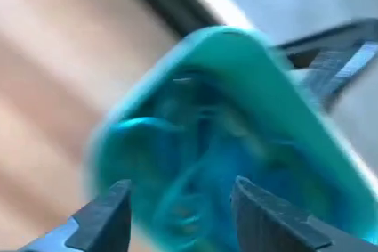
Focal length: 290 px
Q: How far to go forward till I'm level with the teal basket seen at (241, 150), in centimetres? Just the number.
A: 5.9
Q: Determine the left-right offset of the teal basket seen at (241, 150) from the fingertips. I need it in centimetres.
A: right by 3.8
